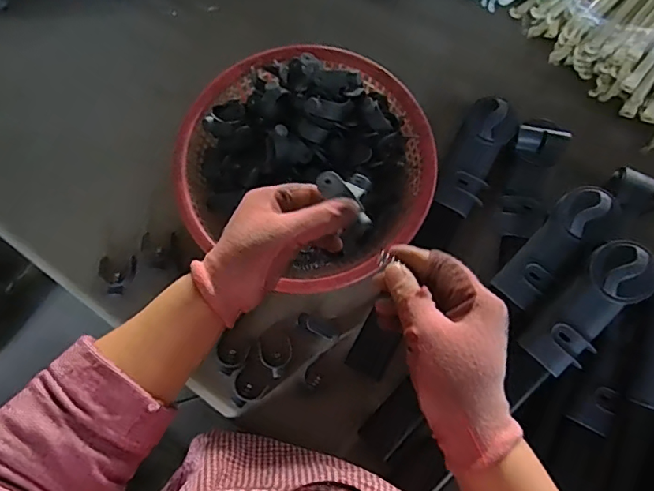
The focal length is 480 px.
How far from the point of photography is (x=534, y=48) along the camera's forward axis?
715mm

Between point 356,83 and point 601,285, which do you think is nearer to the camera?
point 601,285

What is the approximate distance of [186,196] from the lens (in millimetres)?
556

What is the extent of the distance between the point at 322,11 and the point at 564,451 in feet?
2.192

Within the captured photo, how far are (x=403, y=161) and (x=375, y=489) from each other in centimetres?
36.1

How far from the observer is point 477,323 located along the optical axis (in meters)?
0.312

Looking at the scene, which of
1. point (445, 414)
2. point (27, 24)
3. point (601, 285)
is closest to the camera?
point (445, 414)

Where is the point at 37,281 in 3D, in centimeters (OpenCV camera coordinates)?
(-80.5, 10.0, 134.1)

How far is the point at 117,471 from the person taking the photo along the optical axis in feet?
1.086

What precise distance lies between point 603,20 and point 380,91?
33.3 cm

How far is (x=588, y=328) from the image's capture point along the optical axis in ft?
1.693

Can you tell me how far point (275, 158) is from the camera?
591 millimetres

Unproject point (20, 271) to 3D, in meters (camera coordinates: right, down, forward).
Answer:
(-0.835, 0.072, 1.312)

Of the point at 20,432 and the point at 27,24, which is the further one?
the point at 27,24

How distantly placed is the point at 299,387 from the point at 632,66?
60.4cm

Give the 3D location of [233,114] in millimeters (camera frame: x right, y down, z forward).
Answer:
(-113, -159, 588)

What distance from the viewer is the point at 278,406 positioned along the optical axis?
580 millimetres

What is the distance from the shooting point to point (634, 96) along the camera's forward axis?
639 millimetres

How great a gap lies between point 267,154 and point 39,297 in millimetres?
1090

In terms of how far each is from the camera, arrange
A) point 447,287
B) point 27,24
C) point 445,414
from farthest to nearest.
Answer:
point 27,24 → point 447,287 → point 445,414

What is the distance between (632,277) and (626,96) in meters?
0.286

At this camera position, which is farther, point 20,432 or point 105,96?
point 105,96

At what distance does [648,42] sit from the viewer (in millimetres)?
639
